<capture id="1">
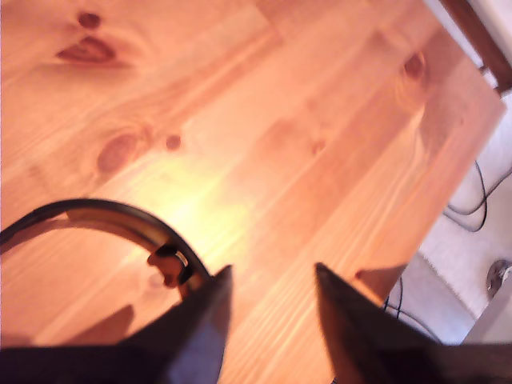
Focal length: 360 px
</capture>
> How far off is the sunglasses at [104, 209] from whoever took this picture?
23.1 cm
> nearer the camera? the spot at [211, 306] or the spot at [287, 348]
the spot at [211, 306]
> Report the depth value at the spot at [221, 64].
30.2 cm
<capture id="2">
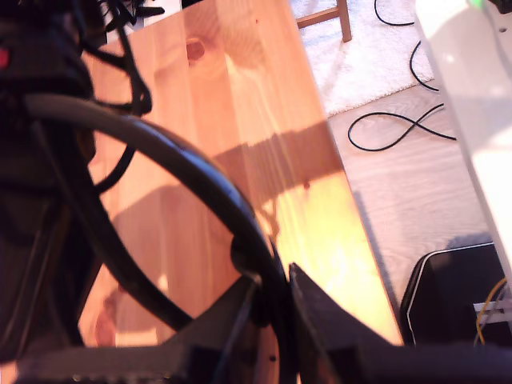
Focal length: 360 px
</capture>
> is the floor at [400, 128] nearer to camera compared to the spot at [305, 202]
no
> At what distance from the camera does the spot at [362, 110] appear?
107.3 cm
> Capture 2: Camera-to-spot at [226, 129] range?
36.0 cm
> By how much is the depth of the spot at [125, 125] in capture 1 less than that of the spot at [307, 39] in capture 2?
99.8 cm
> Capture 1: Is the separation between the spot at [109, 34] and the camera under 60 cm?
yes
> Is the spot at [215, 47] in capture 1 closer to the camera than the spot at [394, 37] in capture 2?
yes
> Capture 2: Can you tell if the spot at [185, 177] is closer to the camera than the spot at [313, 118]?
yes
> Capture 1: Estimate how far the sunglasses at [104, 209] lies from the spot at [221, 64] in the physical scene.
15.3 cm
